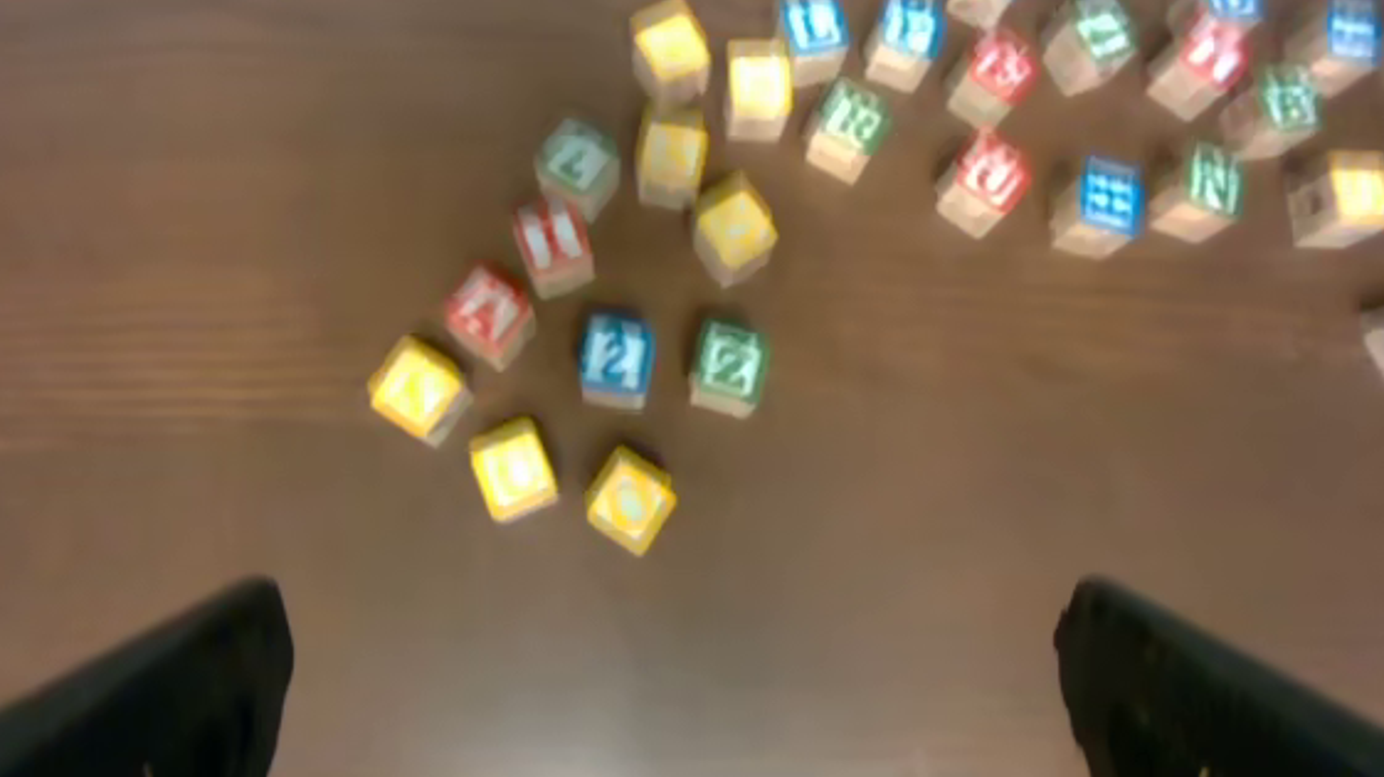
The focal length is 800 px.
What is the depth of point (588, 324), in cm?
39.8
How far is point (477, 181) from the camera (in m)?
0.416
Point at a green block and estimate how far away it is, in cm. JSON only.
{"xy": [731, 363], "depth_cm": 36.6}
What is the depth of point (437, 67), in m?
0.433
